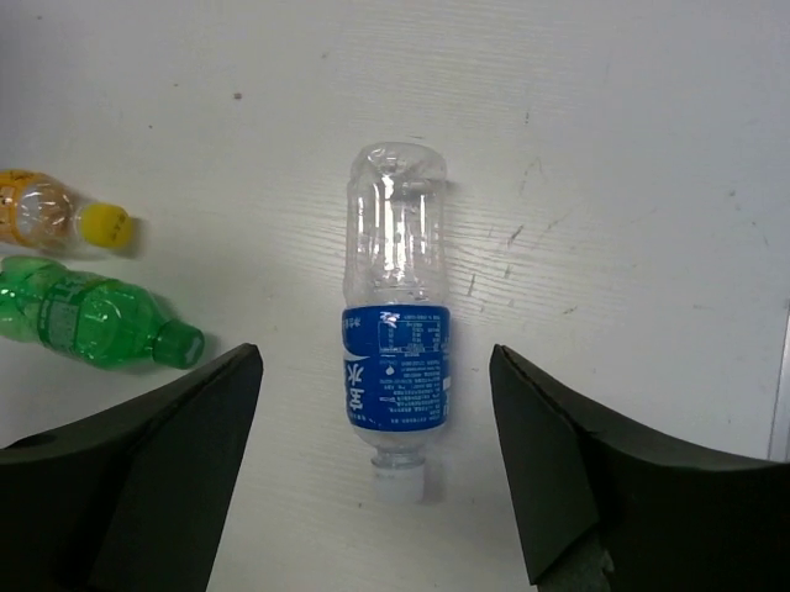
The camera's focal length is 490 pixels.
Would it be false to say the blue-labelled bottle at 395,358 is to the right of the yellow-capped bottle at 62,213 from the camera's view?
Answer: No.
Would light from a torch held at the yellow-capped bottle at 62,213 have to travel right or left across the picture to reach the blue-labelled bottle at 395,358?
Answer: Right.
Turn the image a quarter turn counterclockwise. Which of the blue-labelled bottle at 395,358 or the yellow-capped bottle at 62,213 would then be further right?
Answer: The blue-labelled bottle.
